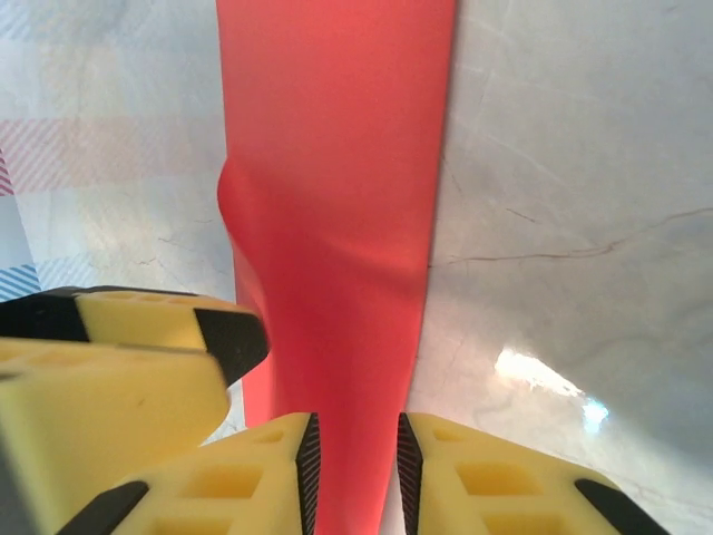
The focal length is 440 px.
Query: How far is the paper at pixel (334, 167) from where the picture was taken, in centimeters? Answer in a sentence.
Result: From the viewpoint of this photo, the paper at pixel (334, 167) is 13.0 centimeters away.
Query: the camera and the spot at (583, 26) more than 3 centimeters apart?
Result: yes
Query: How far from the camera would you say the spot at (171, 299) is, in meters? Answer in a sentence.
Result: The range from the camera to the spot at (171, 299) is 0.150 meters.
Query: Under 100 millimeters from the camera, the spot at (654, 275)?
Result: yes
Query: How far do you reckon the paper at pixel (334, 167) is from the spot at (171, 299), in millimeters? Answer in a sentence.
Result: The distance of the paper at pixel (334, 167) from the spot at (171, 299) is about 73 millimeters.
